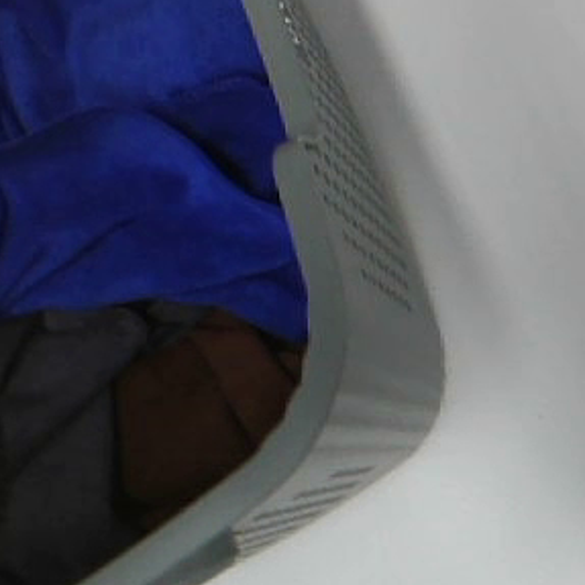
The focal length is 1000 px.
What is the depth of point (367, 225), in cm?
36.5
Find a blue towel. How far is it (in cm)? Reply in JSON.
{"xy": [33, 66], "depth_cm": 44.5}
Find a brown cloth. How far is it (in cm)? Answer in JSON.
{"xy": [200, 402], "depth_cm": 39.9}
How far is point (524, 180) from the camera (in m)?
0.443
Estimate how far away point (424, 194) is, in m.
0.452
